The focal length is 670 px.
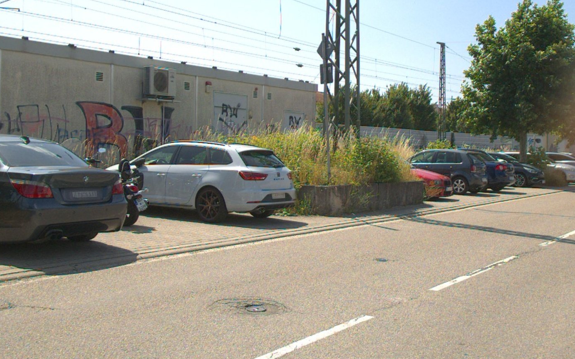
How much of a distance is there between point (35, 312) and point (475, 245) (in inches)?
285

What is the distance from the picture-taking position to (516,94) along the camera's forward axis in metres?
30.6

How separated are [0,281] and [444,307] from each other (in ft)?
15.0

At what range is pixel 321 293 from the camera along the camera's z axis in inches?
284

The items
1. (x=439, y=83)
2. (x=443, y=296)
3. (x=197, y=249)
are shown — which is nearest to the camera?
(x=443, y=296)

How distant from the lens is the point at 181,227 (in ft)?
39.0

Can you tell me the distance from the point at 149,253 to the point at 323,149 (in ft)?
28.9

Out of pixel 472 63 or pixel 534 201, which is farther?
pixel 472 63

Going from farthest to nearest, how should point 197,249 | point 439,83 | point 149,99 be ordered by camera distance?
1. point 439,83
2. point 149,99
3. point 197,249

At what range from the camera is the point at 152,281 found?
7.58 metres

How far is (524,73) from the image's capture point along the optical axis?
31.2m

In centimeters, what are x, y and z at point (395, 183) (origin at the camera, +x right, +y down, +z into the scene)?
(266, 10, 1641)

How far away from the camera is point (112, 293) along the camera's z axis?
696 centimetres

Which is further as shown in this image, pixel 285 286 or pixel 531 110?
pixel 531 110

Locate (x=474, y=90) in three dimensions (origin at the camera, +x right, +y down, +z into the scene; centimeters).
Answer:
(906, -413, 3217)

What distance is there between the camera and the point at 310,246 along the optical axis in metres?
10.6

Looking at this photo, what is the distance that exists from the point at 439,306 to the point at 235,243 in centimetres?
422

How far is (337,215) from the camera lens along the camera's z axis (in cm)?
1435

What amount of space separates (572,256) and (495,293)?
351 centimetres

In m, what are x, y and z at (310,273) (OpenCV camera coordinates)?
(0.28, 1.10, 8.30)

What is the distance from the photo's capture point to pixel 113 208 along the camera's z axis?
8.70 metres

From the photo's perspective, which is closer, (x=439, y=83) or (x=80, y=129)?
(x=80, y=129)

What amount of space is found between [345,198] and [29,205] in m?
7.86
